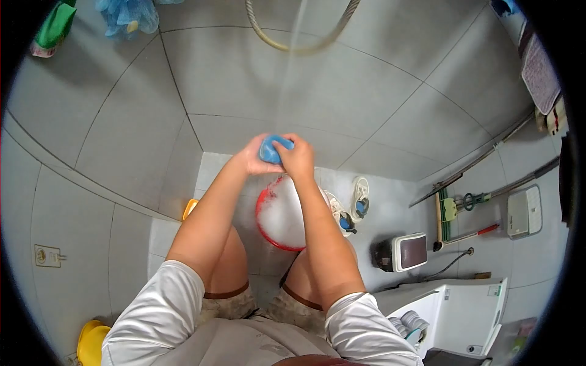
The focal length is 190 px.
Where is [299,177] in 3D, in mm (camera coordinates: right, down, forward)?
(32, -4, 447)

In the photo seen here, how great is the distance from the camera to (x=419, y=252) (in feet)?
2.296

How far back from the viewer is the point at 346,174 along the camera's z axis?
1.070 meters

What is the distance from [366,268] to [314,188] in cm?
76.5

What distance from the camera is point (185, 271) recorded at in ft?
0.821

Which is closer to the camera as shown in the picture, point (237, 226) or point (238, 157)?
point (238, 157)

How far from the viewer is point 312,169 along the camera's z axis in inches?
18.47

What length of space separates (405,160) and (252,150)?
2.738 feet

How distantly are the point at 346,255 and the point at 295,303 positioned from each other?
0.685 ft

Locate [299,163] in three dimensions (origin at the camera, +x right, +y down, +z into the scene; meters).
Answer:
(0.033, -0.038, 0.451)

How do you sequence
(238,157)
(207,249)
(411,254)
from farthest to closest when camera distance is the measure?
(411,254), (238,157), (207,249)

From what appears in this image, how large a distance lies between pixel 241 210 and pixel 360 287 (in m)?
0.753

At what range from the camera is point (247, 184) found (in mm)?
1018

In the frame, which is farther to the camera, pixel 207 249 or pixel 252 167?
pixel 252 167

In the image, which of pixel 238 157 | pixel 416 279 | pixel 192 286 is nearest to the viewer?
pixel 192 286

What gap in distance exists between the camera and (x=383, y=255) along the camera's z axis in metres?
0.849

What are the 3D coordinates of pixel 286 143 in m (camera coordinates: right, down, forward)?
(0.002, -0.092, 0.482)

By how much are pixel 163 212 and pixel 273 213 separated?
46.2 centimetres

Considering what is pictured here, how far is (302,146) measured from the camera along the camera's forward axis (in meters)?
0.458

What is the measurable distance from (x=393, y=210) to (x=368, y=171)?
1.067 feet

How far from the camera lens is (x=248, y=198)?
987 mm

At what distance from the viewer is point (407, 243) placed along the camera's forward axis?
714 millimetres

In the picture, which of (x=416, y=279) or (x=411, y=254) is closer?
(x=411, y=254)
